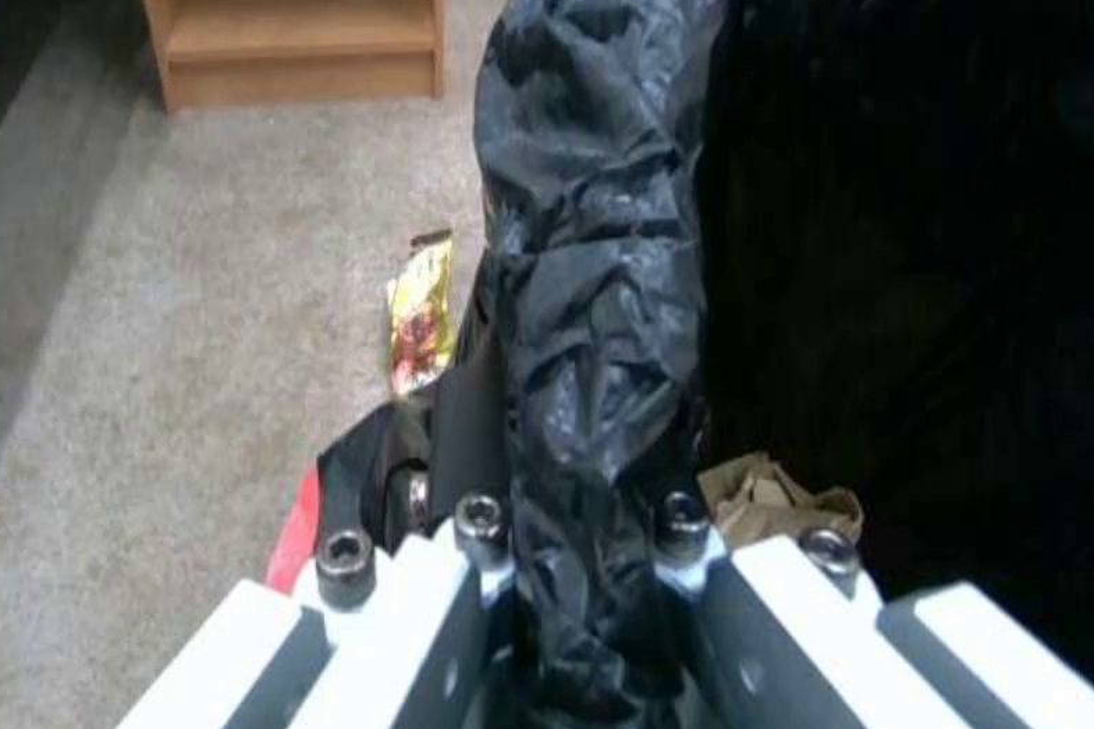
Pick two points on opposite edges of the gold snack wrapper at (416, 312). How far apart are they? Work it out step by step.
Real size ≈ 6.0 cm
Opposite edges: (390, 313), (449, 311)
Apparent size = √((449 - 390)² + (313 - 311)²) = 59 px
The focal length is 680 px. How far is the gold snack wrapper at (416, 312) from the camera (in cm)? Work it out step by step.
Depth = focal length · real size / apparent size = 680 · 6.0 / 59 = 69.2 cm
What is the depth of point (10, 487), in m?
0.575
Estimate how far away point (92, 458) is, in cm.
59.6
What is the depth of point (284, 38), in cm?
92.1
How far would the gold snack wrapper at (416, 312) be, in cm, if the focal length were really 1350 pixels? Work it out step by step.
Depth = focal length · real size / apparent size = 1350 · 6.0 / 59 = 137.3 cm
